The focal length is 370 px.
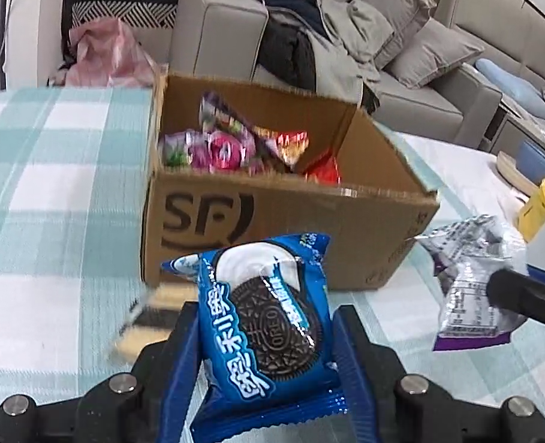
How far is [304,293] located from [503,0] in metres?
3.172

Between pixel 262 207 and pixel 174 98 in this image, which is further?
pixel 174 98

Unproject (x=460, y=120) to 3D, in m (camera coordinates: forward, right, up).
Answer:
(1.762, 1.022, 0.545)

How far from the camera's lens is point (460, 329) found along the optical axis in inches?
7.66

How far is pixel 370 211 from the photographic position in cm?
29.9

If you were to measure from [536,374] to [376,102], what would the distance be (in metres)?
1.372

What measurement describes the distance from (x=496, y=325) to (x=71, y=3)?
85.83 inches

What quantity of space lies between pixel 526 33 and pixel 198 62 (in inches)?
114.97

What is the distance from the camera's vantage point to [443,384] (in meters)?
0.312

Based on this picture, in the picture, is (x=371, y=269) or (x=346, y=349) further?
(x=371, y=269)

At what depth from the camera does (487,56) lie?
2292mm

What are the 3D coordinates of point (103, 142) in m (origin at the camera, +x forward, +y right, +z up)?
(0.466, -0.234, 0.109)

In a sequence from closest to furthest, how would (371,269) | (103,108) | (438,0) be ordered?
1. (371,269)
2. (103,108)
3. (438,0)

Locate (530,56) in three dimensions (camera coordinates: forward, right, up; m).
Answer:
(2.493, 2.346, 1.493)

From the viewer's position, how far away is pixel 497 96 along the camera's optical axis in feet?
5.637

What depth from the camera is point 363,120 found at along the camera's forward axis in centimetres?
42.8

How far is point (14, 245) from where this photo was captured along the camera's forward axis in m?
0.297

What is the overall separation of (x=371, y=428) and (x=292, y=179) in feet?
0.696

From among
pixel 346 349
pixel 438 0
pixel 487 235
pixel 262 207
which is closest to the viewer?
pixel 346 349

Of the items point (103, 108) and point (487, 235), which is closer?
point (487, 235)

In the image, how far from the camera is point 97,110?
0.530m

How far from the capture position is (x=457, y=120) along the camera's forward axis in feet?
5.750

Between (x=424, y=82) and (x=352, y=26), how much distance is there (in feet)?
1.757
